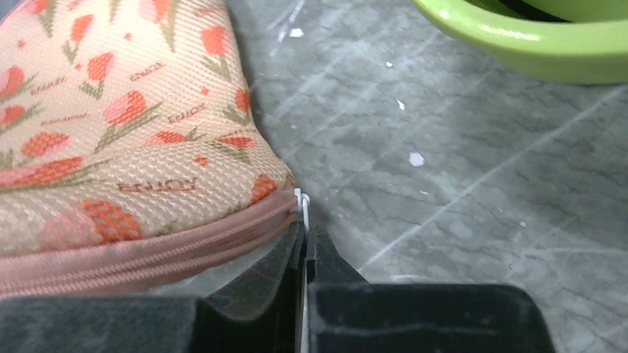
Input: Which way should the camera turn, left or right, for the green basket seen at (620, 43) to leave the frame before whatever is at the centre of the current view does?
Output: left
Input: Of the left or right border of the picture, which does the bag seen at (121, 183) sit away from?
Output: right
